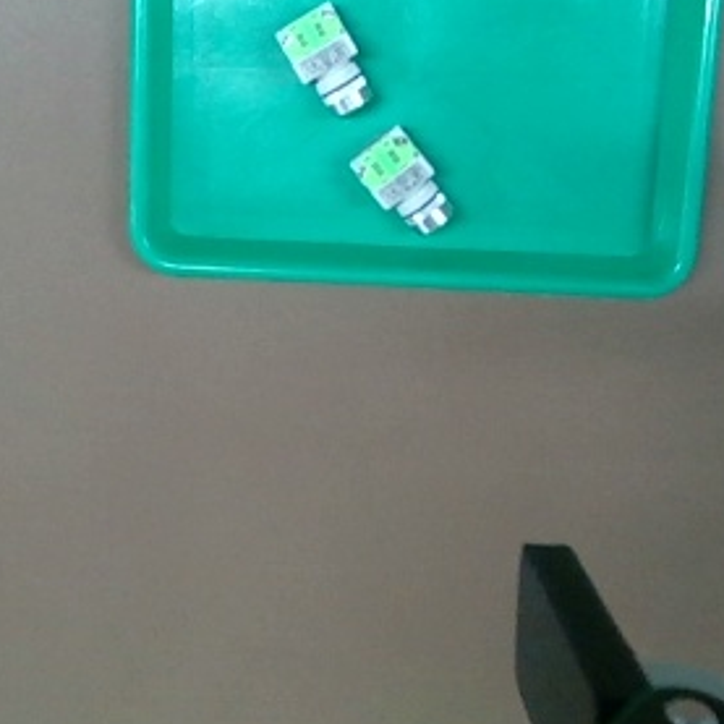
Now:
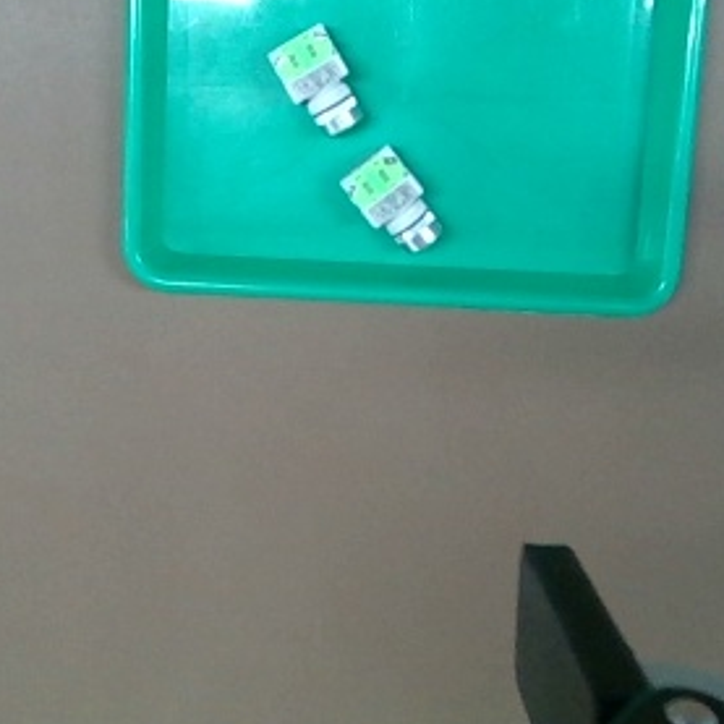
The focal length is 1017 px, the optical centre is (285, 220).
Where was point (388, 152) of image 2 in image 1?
[398, 133]
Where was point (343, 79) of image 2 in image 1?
[352, 58]
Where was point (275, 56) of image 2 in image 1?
[283, 35]
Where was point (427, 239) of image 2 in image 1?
[438, 220]
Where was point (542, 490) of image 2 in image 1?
[555, 473]
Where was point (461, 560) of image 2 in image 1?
[473, 544]
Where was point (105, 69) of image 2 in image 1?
[110, 50]
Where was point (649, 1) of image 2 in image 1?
out of view
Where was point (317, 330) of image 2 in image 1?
[327, 313]
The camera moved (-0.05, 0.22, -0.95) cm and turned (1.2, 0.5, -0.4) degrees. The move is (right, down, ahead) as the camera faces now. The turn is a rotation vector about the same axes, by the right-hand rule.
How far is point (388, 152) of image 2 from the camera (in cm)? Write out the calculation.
In image 1: (398, 133)
Lens distortion: small
Without the rotation = (398, 133) rotated by (-1.2, -0.5, 0.4) degrees = (389, 155)
Shift in y = 155 - 152 = 3 px, too small to triangulate
Depth by eye ≈ 60.9 cm
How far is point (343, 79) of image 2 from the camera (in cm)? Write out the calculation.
In image 1: (352, 58)
Lens distortion: small
Without the rotation = (352, 58) rotated by (-1.2, -0.5, 0.4) degrees = (344, 80)
Shift in x = 344 - 343 = 1 px, too small to triangulate
Depth by eye ≈ 62.3 cm
